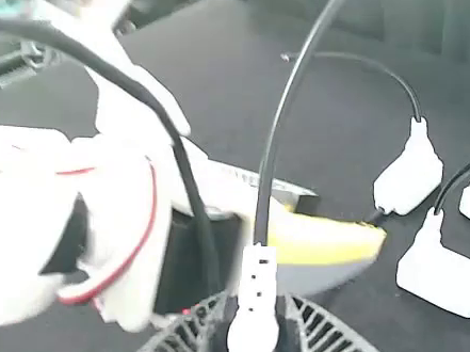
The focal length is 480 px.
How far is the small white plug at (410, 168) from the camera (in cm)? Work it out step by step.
Actual span ~ 3.4 cm
Edges: (395, 160), (437, 185)
Span in the image = sqrt((437 - 395)**2 + (185 - 160)**2) = 49 px
Depth = focal length * actual span / span in the image = 480 * 3.4 / 49 = 33.3 cm
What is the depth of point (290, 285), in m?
0.155
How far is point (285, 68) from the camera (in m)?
0.471
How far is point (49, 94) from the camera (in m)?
0.487
